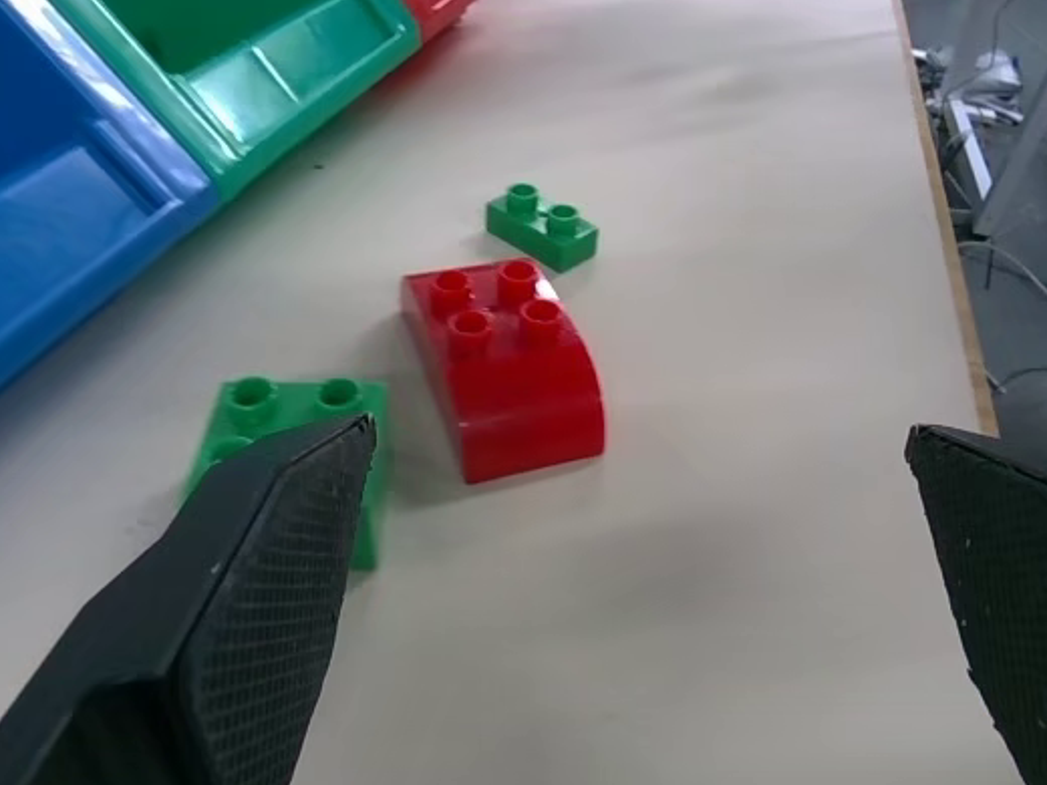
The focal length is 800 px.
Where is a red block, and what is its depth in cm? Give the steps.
Pixel: (504, 355)
Edges: (436, 390), (578, 338)
Size in the image = sqrt((578 - 436)^2 + (390 - 338)^2) = 151 px
Actual size: about 3.2 cm
Depth = focal length * actual size / size in the image = 800 * 3.2 / 151 = 17.0 cm
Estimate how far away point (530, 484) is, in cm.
16.3
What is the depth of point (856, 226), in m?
0.249
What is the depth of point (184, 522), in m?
0.070
